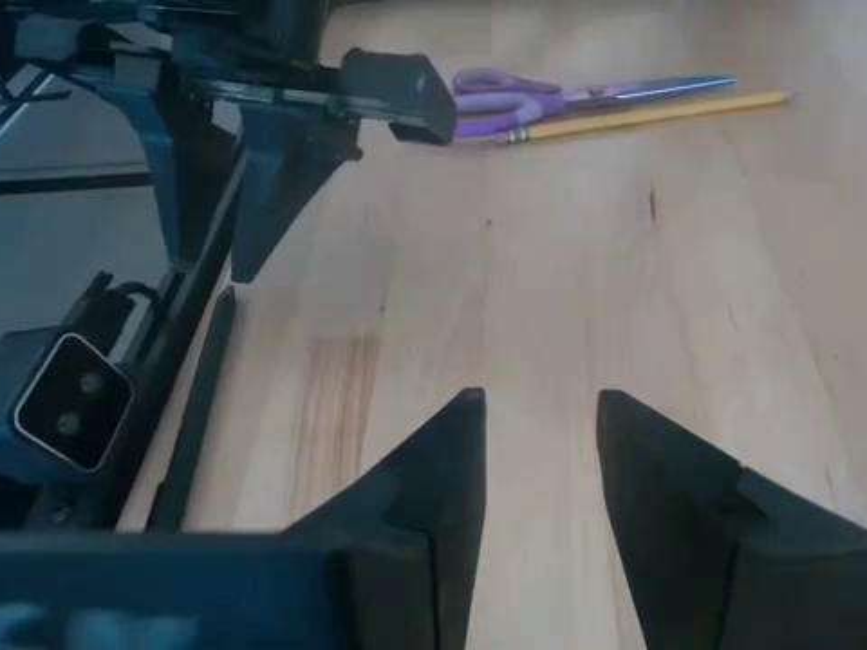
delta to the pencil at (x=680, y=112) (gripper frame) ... Right: 11 centimetres, up: 5 centimetres, forward: 28 centimetres
